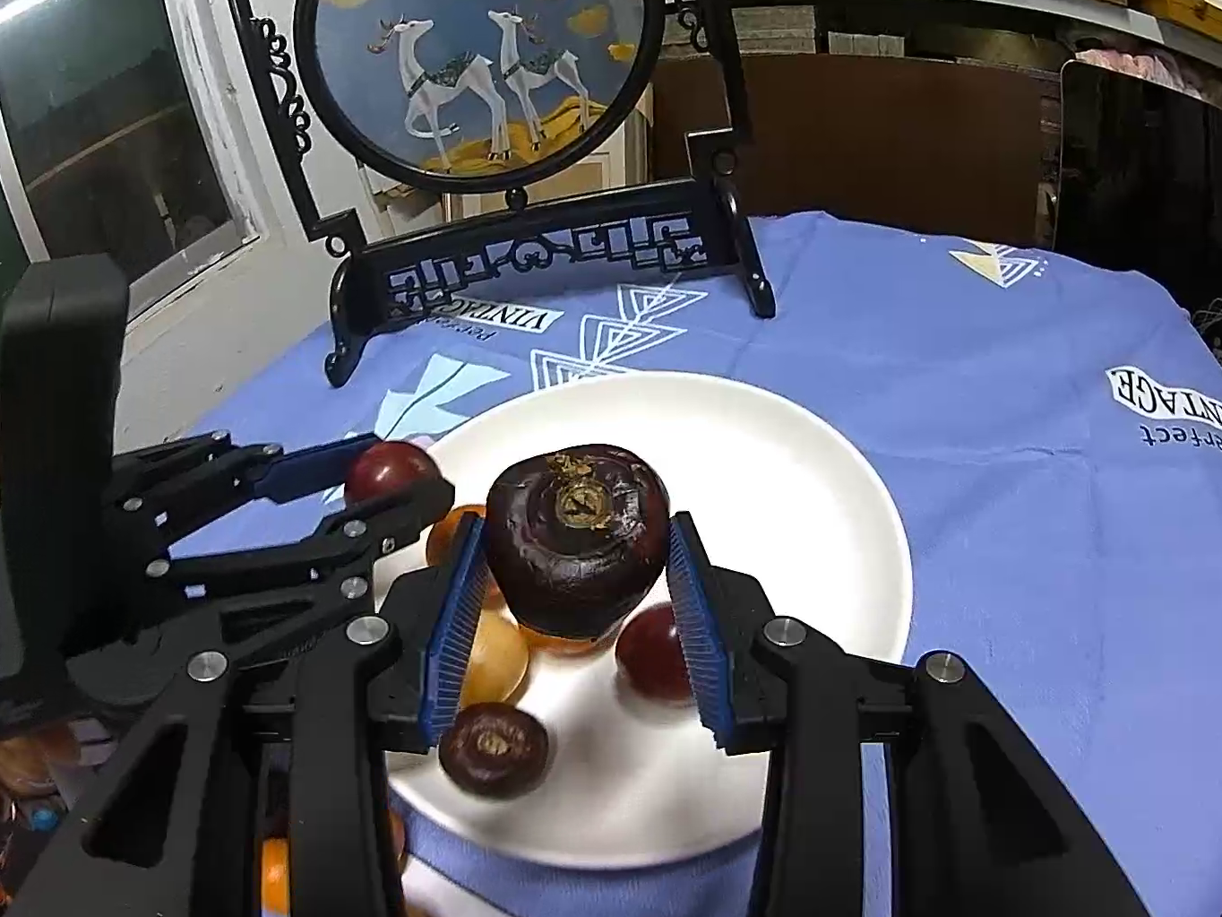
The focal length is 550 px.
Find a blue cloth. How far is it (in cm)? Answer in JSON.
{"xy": [980, 410], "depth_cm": 27.1}
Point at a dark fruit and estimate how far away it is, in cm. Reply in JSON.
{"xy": [497, 746], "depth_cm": 16.6}
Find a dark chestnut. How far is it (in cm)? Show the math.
Position in the image: (577, 523)
Edge pixels: (573, 639), (579, 445)
Span in the image = sqrt((579 - 573)^2 + (639 - 445)^2) = 194 px
True span: about 4.3 cm
Depth = focal length * true span / span in the image = 550 * 4.3 / 194 = 12.2 cm
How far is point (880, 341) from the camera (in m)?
0.352
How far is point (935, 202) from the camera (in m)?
0.847
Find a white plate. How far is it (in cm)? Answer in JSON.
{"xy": [781, 498], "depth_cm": 25.5}
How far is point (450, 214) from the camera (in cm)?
146.9
